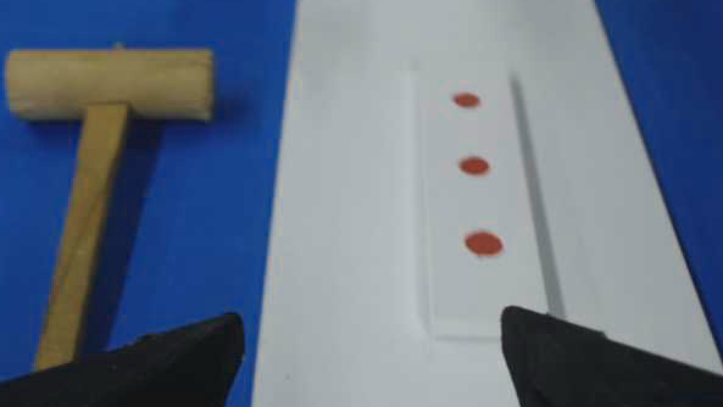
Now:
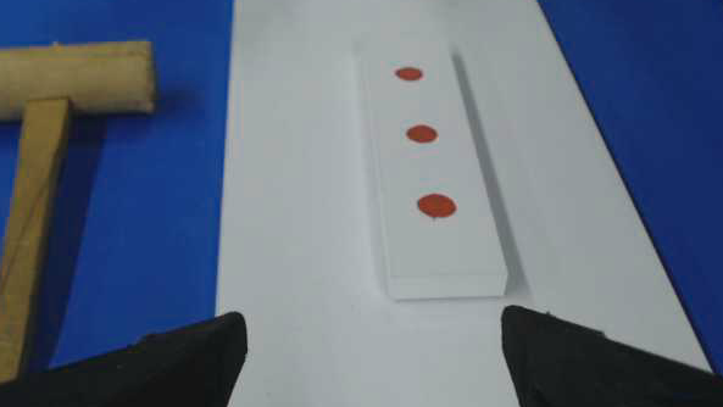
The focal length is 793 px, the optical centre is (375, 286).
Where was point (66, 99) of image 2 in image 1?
[125, 104]
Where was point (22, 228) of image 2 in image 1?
[77, 236]
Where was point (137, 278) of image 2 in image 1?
[184, 293]
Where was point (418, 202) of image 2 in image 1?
[466, 238]
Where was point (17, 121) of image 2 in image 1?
[77, 121]
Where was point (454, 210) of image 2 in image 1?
[501, 248]
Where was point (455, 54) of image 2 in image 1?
[514, 80]
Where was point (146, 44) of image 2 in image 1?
[208, 53]
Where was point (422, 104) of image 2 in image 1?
[477, 133]
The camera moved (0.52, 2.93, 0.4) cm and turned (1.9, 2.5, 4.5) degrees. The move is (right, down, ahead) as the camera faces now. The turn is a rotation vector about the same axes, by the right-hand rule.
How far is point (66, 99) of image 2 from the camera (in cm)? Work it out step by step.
Match in image 1: (125, 104)
Lens distortion: small
Without the rotation = (125, 104) rotated by (-1.9, -2.5, -4.5) degrees = (76, 151)
Parallax in y = 151 - 99 = 52 px
Pixels from centre = 151 - 286 = -135 px
Depth = (focal length * move down - pixels from centre * move ahead) / parallax = (793 * 2.93 - (-135) * 0.4) / 52 = (2323.49 - (-54)) / 52 = 2377.49 / 52 = 45.7 cm
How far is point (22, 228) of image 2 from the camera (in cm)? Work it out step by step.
Match in image 1: (77, 236)
Lens distortion: small
Without the rotation = (77, 236) rotated by (-1.9, -2.5, -4.5) degrees = (35, 287)
Parallax in y = 287 - 228 = 59 px
Pixels from centre = 287 - 286 = 1 px
Depth = (focal length * move down - pixels from centre * move ahead) / parallax = (793 * 2.93 - 1 * 0.4) / 59 = (2323.49 - 0.4) / 59 = 2323.09 / 59 = 39.4 cm
